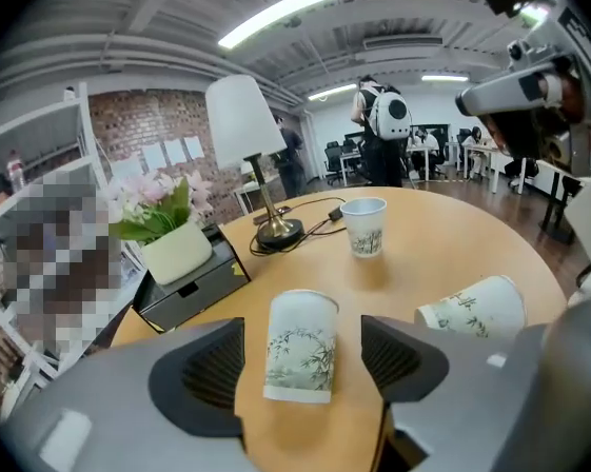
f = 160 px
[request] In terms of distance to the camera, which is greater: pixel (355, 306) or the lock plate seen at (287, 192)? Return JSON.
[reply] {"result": null}
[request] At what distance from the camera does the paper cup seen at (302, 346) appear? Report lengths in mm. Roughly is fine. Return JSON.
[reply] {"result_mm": 111}
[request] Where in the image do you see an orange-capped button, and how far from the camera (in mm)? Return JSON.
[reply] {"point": null, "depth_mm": null}
